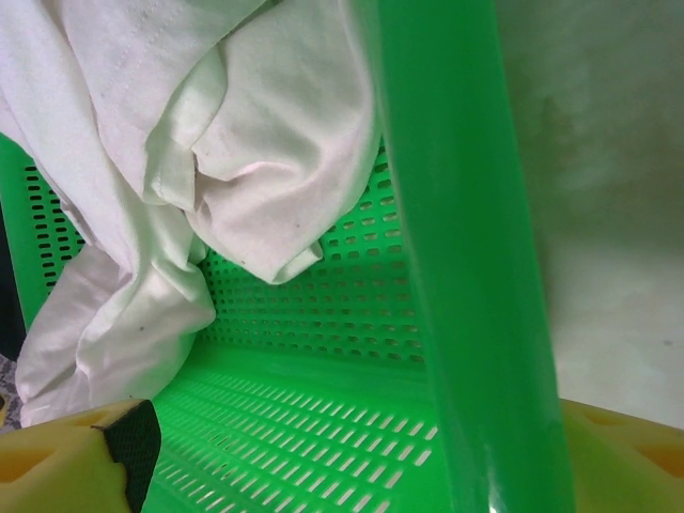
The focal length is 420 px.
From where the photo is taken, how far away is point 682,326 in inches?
4.41

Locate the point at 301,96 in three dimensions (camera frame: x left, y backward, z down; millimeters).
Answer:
(15, -155, -61)

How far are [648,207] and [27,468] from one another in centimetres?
15.2

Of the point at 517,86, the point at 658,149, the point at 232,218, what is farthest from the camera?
the point at 232,218

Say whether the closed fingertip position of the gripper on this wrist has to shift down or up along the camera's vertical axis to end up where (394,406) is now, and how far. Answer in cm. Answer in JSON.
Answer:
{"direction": "down", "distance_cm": 2.0}

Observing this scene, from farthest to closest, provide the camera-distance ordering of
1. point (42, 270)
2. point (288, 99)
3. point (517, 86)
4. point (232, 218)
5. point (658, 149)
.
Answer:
point (42, 270)
point (232, 218)
point (288, 99)
point (517, 86)
point (658, 149)

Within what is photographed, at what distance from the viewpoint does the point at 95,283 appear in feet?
0.891

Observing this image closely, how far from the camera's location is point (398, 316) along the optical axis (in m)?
0.175

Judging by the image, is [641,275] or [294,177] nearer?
[641,275]

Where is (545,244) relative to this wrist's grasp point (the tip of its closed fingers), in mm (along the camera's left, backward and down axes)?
(-65, -42, -41)

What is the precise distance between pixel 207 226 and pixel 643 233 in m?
0.172

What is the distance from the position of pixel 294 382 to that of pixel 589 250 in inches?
5.44

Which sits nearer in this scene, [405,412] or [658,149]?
[658,149]

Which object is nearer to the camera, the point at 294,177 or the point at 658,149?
the point at 658,149

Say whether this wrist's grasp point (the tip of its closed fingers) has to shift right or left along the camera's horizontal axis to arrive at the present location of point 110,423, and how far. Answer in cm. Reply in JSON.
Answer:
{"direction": "left", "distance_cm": 4.4}

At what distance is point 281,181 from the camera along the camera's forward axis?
0.581 feet

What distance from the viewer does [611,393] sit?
0.127m

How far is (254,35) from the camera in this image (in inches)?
5.94

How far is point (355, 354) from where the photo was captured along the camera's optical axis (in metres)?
0.194

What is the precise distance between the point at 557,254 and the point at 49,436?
137 millimetres

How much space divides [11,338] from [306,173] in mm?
562

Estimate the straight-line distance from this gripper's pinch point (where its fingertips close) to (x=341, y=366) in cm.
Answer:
10.5

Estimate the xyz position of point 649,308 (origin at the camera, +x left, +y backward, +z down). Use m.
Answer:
(-0.086, -0.117, 0.013)

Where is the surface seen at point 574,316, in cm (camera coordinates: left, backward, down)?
(-7.3, -13.1, 1.8)

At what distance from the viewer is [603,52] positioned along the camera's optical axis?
116mm

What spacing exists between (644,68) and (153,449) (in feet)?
0.507

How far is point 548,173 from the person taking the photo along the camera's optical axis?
0.430ft
